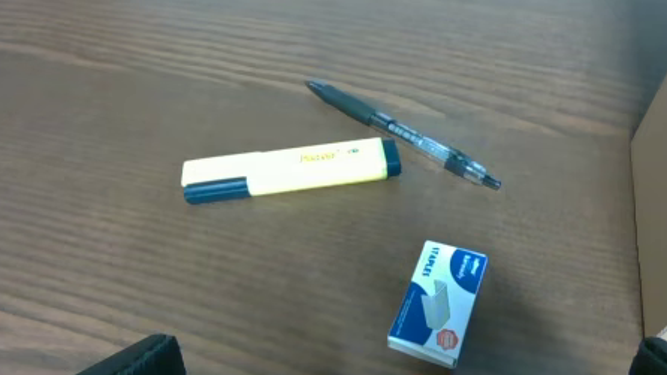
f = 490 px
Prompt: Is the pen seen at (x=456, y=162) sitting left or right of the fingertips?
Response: Right

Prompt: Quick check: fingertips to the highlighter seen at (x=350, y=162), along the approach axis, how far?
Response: 17.6 cm

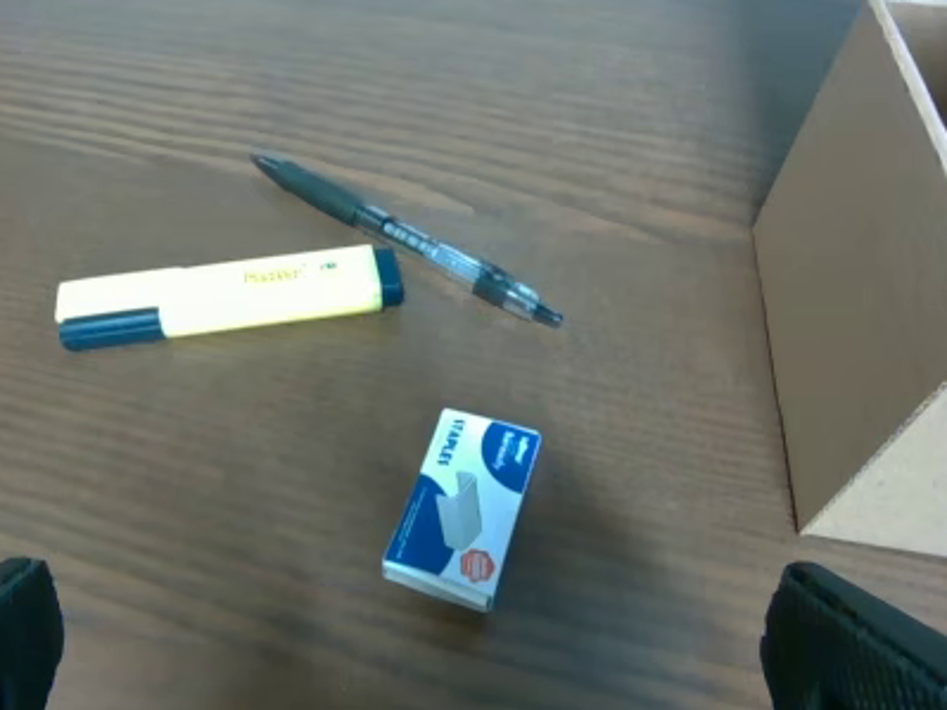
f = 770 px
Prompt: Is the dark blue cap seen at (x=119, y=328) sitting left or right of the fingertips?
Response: Left

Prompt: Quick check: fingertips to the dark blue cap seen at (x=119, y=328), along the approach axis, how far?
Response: 16.0 cm

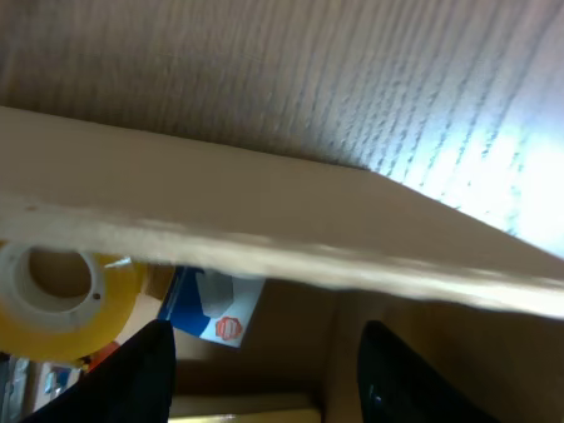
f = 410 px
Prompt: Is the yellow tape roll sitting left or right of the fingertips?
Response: Left

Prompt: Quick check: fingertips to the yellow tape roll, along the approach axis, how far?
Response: 2.7 cm

